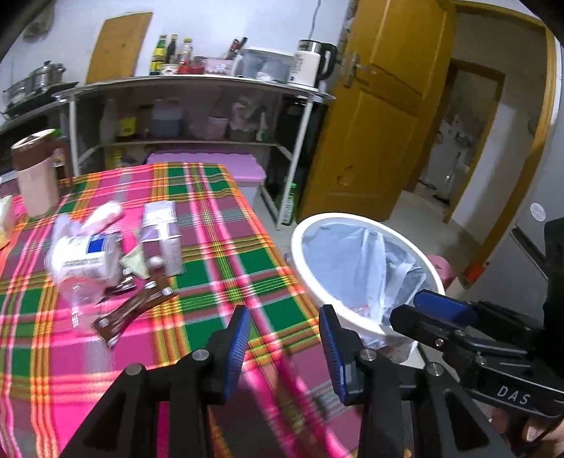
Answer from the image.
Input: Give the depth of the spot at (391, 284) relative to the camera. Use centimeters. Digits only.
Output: 38
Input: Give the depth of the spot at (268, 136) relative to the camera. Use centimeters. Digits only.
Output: 123
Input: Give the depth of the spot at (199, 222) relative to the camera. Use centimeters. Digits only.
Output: 30
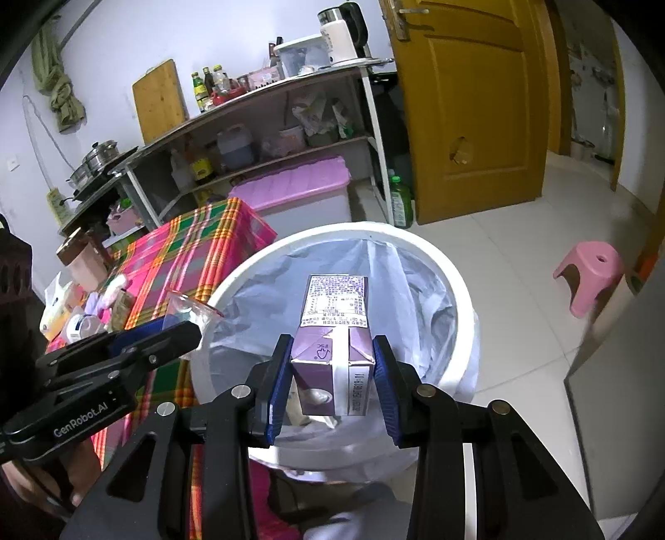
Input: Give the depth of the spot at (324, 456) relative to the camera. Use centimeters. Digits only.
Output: 12
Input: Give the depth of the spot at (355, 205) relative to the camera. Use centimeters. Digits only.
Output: 134
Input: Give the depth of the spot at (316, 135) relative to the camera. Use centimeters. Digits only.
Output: 102
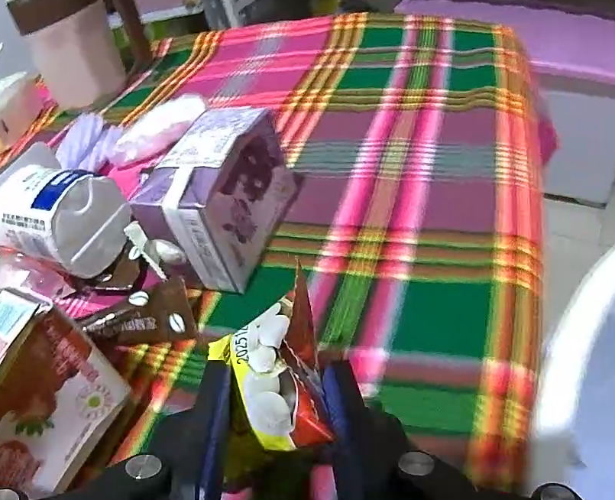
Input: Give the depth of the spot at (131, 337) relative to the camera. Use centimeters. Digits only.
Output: 19
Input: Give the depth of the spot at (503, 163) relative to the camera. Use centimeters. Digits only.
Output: 23
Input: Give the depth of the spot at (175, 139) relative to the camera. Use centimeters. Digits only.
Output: 30
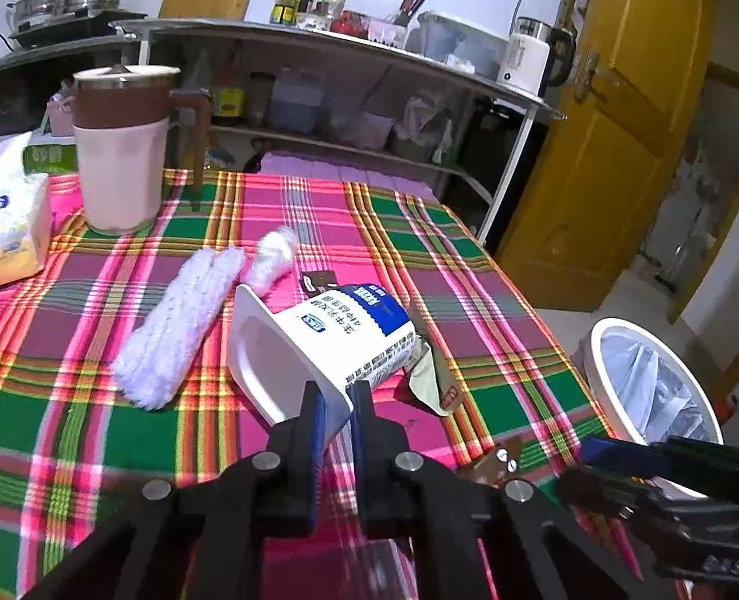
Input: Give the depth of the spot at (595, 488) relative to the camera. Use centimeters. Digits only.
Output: 12
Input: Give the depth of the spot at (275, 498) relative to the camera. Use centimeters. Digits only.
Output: 7
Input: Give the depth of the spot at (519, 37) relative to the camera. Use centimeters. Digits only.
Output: 70
